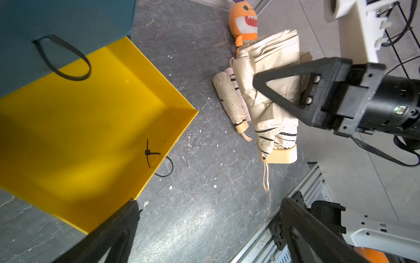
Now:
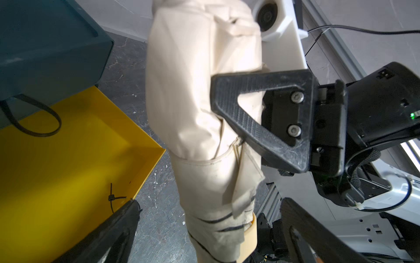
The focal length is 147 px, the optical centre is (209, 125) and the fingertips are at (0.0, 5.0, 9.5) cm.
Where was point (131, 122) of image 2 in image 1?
[167, 83]
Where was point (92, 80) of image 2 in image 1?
[124, 30]
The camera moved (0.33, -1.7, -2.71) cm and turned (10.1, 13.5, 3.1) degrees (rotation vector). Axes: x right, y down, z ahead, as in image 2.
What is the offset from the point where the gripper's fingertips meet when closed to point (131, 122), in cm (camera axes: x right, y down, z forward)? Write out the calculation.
Match in image 1: (167, 83)
Lens distortion: small, but non-square pixels can throw off triangulation
Depth by eye ≈ 24.2 cm
Right of the camera = (x - centre x) * depth / focal length = (131 - 209) * 24.2 / 147 = -12.8 cm
Down from the camera = (y - centre y) * depth / focal length = (122 - 125) * 24.2 / 147 = -0.5 cm
Offset = (right, down, depth) - fingertips = (-12.8, -0.5, 24.2) - (0.0, 5.0, 9.5) = (-12.8, -5.5, 14.7) cm
Between the fingers? no
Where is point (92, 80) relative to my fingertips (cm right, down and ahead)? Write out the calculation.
Match in image 1: (124, 30)
Lens distortion: small
Corrected for the turn = (124, 30) rotated by (-10.1, -13.5, -3.1) degrees = (77, 56)
Disparity in y = 56 - 80 = -24 px
Pixels from centre = 56 - 125 = -69 px
Depth = (focal length * move down - pixels from centre * move ahead) / disparity = (147 * (-1.7) - (-69) * (-2.71)) / (-24) = (-249.9 - 186.99) / (-24) = -436.89 / (-24) = 18.2 cm
Right of the camera ≈ -14.5 cm
Down from the camera ≈ -5.2 cm
Offset = (right, down, depth) - fingertips = (-14.5, -5.2, 18.2) - (0.0, 5.0, 9.5) = (-14.5, -10.2, 8.7) cm
Between the fingers? no
